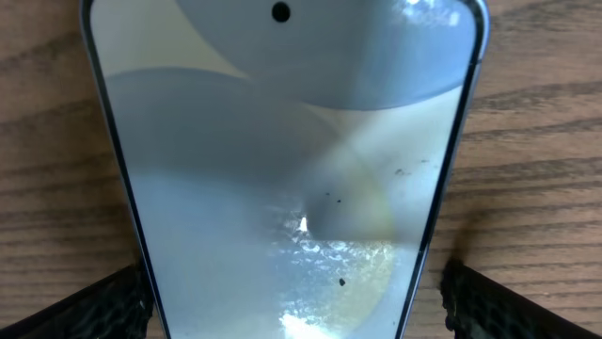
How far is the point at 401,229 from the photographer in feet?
0.248

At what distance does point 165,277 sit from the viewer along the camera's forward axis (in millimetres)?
84

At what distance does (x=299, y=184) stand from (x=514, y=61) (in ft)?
0.179

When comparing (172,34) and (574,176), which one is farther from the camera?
(574,176)

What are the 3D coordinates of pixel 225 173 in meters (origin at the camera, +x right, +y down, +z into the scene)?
(-0.017, 0.001, 0.069)

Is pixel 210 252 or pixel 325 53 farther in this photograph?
pixel 210 252

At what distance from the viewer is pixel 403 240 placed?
0.253 feet

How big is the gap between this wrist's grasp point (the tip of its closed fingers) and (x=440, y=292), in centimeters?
4.7

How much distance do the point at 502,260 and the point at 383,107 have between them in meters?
0.067

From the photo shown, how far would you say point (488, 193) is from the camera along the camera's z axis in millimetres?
81

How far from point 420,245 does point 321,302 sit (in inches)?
1.28

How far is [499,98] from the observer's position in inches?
2.76

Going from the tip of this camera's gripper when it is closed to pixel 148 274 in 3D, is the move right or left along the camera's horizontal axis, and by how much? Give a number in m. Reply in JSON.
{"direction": "left", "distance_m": 0.043}

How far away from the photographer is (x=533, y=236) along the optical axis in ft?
0.287

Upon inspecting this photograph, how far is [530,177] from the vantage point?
0.079m

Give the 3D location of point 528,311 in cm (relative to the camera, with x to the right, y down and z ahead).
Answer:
(4.9, 3.0, 6.5)

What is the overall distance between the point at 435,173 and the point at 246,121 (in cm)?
4.3

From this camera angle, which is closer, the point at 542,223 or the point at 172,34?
the point at 172,34

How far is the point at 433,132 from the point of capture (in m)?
0.063

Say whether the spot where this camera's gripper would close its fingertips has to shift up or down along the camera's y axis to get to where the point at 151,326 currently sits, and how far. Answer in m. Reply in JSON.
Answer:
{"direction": "down", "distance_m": 0.022}

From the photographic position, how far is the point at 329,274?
0.082 metres

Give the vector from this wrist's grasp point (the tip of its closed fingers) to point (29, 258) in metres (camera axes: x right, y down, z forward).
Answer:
(-0.086, -0.006, 0.001)

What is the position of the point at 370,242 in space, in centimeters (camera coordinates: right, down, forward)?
(1.7, 1.8, 7.7)

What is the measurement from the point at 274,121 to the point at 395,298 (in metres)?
0.061

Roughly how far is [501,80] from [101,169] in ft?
0.333
